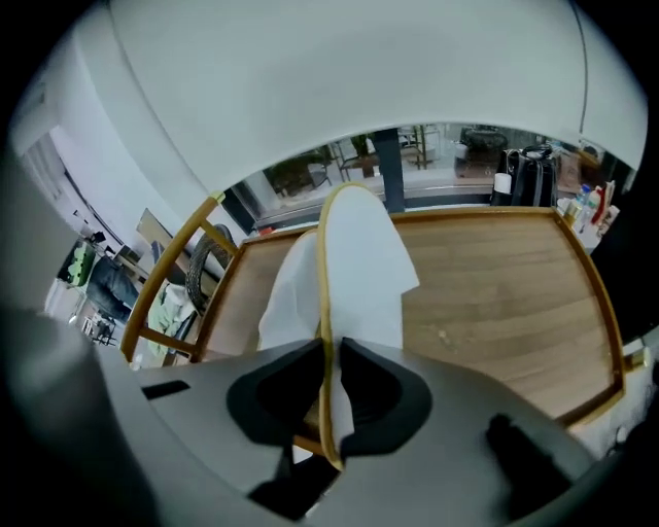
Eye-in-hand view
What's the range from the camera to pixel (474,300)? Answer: approx. 13.6 centimetres
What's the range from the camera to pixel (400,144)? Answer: approx. 43.7 centimetres
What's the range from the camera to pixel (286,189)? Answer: approx. 125.4 centimetres
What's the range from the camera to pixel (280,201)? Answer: approx. 122.9 centimetres
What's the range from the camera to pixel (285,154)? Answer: approx. 50.4 centimetres
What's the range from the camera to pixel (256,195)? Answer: approx. 103.1 centimetres
